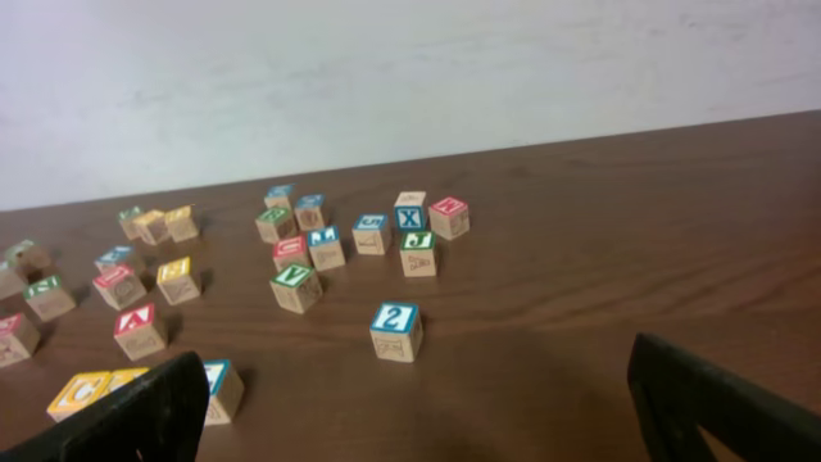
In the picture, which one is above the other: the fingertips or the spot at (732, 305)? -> the spot at (732, 305)
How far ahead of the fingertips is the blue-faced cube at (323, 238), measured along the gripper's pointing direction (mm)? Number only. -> 297
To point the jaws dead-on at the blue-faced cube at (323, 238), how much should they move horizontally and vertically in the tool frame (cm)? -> 8.3 left; 10.7 down
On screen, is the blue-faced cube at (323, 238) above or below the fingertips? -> above
